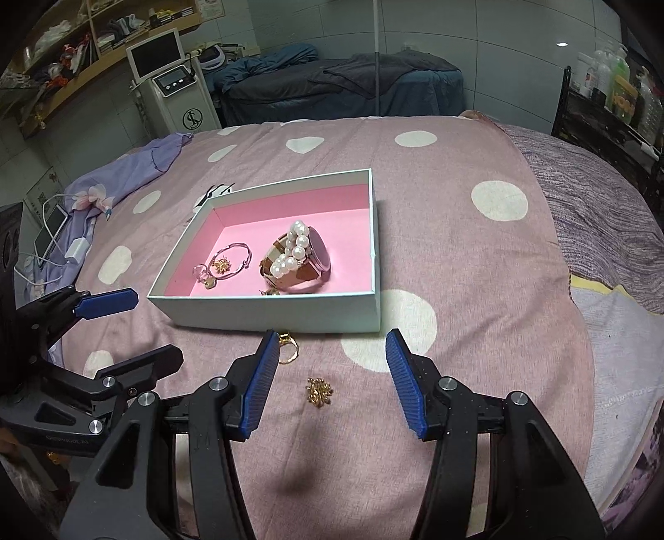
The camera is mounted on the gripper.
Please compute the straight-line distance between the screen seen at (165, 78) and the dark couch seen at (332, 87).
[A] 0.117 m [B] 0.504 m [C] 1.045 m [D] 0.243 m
[C]
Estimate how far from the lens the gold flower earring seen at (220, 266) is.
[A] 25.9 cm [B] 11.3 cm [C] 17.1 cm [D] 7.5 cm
[A]
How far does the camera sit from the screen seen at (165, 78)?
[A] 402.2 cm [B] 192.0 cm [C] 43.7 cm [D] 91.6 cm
[D]
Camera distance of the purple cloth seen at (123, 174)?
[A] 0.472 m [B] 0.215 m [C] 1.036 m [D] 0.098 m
[A]
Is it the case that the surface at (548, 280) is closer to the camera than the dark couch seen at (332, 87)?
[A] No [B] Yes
[B]
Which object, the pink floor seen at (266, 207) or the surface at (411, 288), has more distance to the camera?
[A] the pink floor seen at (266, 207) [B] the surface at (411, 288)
[A]
